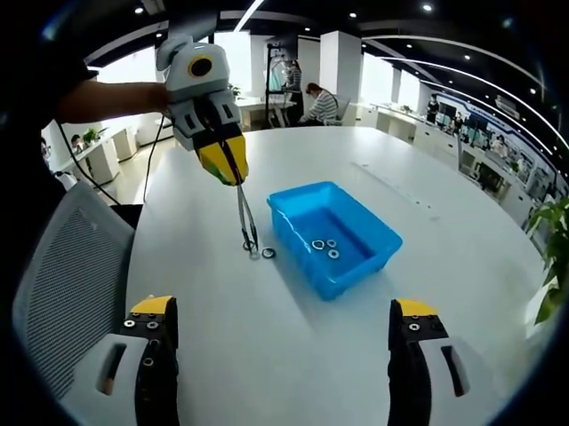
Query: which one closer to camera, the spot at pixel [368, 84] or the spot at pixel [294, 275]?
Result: the spot at pixel [294, 275]
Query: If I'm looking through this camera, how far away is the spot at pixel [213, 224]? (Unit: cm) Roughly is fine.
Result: ~30 centimeters
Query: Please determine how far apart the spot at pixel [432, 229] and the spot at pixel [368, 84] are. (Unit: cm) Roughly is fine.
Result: ~506 centimeters
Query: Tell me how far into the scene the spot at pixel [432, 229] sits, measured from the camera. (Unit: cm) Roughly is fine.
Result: ~30 centimeters
